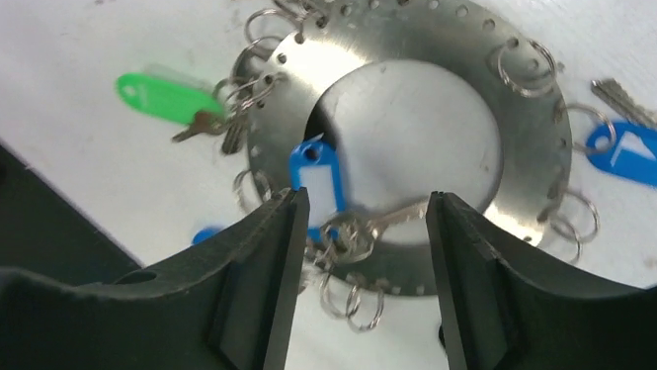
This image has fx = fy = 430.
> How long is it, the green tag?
5 centimetres
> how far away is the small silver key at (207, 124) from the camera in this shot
20 centimetres
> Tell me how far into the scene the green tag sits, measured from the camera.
19 centimetres
